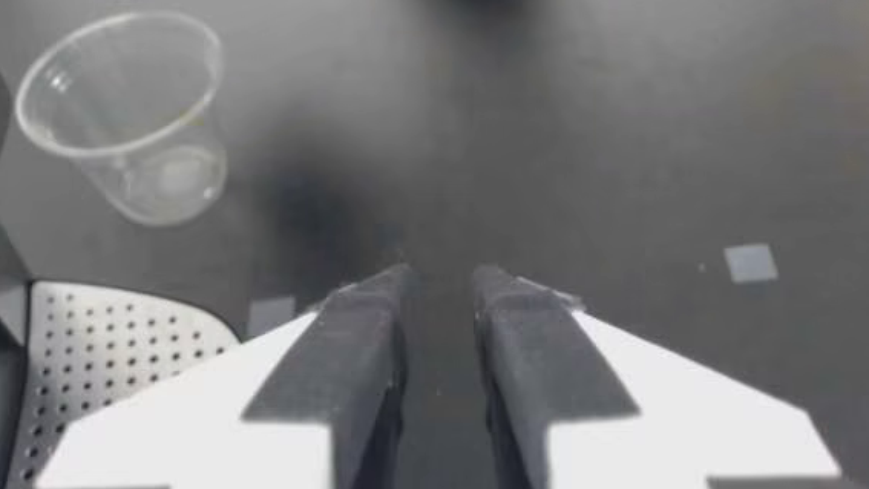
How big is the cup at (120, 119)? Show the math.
Physical size ≈ 9.4 cm
Edge pixels: (116, 17), (124, 214)
Apparent size = √((124 - 116)² + (214 - 17)²) = 197 px
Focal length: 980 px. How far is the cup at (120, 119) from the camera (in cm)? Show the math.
Distance = focal length × physical size / apparent size = 980 × 9.4 / 197 = 46.8 cm
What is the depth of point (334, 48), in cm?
53.6
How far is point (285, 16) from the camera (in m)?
0.557
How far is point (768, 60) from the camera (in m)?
0.498
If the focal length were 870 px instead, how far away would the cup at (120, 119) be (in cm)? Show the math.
Distance = focal length × physical size / apparent size = 870 × 9.4 / 197 = 41.5 cm
